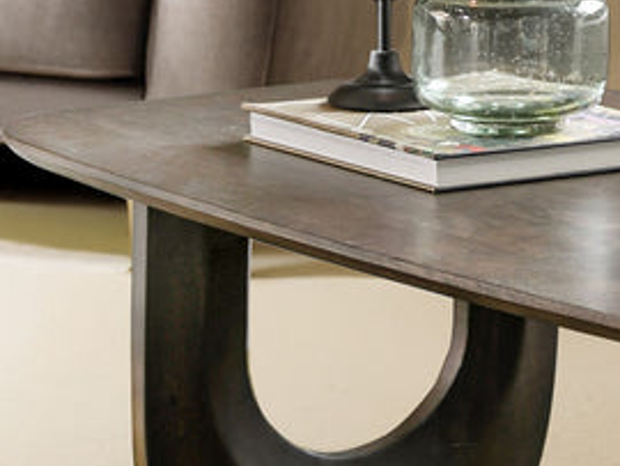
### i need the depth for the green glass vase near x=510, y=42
I'd say 212.8 cm.

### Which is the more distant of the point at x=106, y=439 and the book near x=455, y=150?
Farther: the point at x=106, y=439

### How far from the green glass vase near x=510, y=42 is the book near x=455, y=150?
Roughly 12.5 cm.

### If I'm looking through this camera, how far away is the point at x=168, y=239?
The point at x=168, y=239 sits about 224.1 cm away.

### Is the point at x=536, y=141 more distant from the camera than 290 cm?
no

